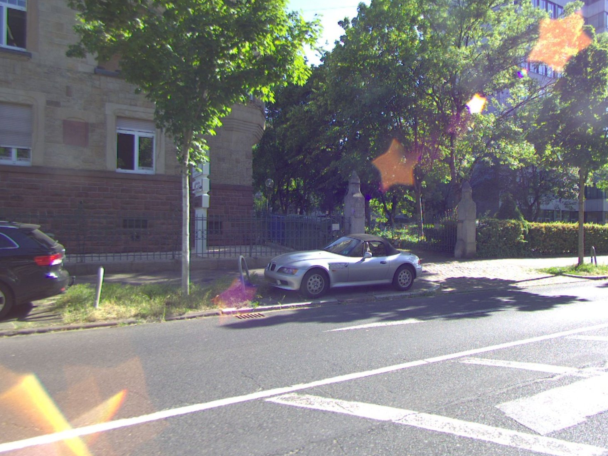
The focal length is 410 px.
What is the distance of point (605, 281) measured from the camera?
37.7ft

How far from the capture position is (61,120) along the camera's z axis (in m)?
14.4

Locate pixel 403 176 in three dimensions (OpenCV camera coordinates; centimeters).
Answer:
(844, -420, 3425)

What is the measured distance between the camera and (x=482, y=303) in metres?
8.03

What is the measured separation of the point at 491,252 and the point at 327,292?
12138 mm

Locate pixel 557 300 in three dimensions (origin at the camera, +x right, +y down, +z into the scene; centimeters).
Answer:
(531, 147, 825)

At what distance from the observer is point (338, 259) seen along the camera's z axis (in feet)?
29.8

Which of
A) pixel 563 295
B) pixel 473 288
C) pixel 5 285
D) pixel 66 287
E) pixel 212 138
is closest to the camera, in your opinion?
pixel 5 285

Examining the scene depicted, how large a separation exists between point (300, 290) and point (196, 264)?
4434mm

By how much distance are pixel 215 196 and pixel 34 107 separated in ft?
23.2

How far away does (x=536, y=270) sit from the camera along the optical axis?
529 inches

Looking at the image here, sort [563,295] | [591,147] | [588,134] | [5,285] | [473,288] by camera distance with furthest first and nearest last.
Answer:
[591,147] → [588,134] → [473,288] → [563,295] → [5,285]

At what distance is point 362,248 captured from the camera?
9.29 meters

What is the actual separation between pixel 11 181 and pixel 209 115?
9.25 meters

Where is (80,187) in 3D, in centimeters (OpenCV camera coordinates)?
(-755, -132, 1462)

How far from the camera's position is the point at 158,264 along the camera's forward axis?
11973 millimetres

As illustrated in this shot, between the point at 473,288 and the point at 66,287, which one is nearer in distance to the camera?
the point at 66,287

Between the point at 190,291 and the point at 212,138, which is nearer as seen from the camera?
the point at 190,291

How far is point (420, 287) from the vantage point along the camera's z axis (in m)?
9.93

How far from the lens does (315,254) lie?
8.96 metres

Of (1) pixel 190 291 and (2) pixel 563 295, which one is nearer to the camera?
(1) pixel 190 291

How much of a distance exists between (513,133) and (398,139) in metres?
5.59

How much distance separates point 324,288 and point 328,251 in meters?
0.84
